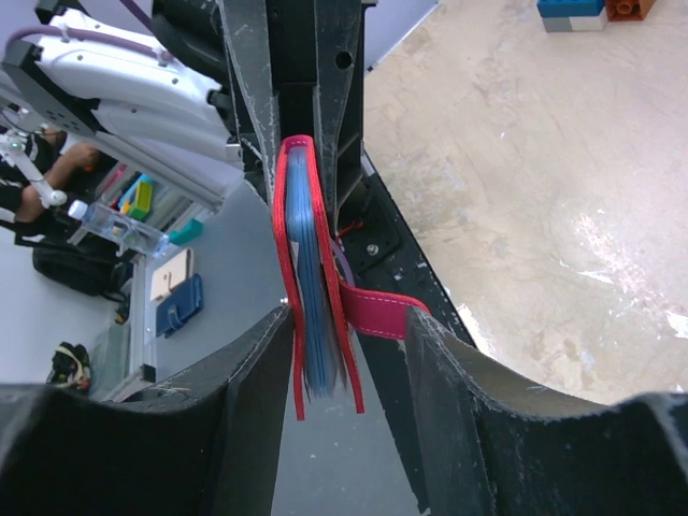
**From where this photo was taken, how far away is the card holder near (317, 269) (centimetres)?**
approximately 14.1 centimetres

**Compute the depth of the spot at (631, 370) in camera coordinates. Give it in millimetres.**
approximately 309 millimetres

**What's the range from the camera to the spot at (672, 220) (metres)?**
approximately 0.328 metres

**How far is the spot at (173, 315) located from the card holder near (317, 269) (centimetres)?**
approximately 64.2 centimetres

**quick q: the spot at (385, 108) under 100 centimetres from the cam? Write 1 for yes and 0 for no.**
1

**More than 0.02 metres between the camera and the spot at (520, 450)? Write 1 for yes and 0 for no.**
1

